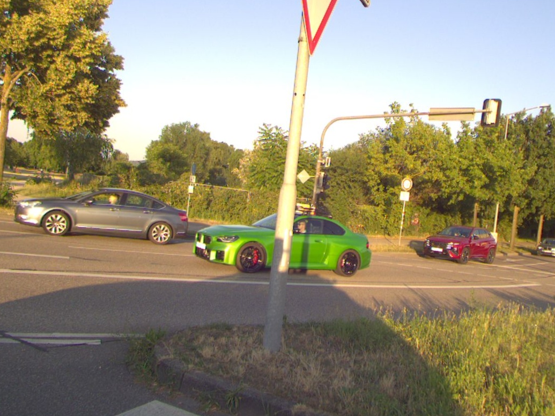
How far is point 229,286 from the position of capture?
9.64 meters

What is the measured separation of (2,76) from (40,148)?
28.5 metres

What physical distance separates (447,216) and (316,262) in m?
33.0

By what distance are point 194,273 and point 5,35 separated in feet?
42.2

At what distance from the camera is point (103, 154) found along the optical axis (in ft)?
169

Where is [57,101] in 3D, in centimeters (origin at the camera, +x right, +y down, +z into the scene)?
(-826, -385, 2036)

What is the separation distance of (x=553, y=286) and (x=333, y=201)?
17.5 metres

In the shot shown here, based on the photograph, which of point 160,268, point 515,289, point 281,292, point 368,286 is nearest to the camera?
point 281,292

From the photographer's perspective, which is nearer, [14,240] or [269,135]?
[14,240]

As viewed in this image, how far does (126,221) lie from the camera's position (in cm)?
1531

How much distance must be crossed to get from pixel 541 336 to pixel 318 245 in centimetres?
644

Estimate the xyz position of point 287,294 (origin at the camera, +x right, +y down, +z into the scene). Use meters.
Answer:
(0.18, 1.46, 9.27)

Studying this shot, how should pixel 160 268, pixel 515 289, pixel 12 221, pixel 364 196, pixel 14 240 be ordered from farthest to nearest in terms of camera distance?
pixel 364 196 → pixel 12 221 → pixel 515 289 → pixel 14 240 → pixel 160 268

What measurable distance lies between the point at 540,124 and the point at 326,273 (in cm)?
3181

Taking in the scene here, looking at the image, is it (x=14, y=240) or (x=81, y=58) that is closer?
(x=14, y=240)

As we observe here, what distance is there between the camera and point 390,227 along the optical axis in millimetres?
34148

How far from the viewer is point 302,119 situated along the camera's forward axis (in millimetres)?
4822

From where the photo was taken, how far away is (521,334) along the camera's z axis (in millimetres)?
6528

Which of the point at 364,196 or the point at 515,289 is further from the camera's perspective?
the point at 364,196

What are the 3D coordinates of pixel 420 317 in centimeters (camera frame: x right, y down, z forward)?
(231, 169, 840)

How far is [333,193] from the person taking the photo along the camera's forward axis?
106 ft

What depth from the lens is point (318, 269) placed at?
12.7 metres

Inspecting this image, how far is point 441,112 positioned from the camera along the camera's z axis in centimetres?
1921
